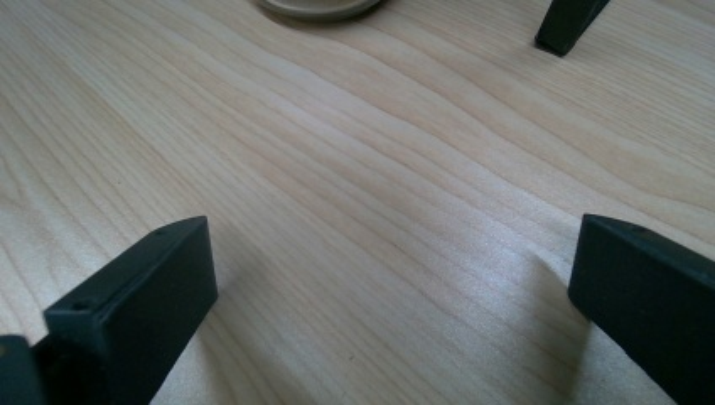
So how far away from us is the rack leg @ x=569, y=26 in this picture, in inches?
5 inches, roughly.

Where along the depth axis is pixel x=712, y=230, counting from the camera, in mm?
It's roughly 106 millimetres from the lens.

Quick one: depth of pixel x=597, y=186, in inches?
4 inches, roughly.

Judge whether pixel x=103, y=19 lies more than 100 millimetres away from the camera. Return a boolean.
True

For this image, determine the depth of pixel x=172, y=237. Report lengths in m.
Looks like 0.07 metres.

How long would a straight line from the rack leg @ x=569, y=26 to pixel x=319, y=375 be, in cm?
roughly 14 centimetres

